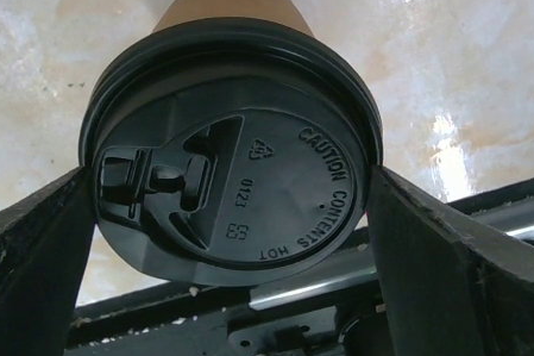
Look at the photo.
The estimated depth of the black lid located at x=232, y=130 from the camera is 13.0 cm.
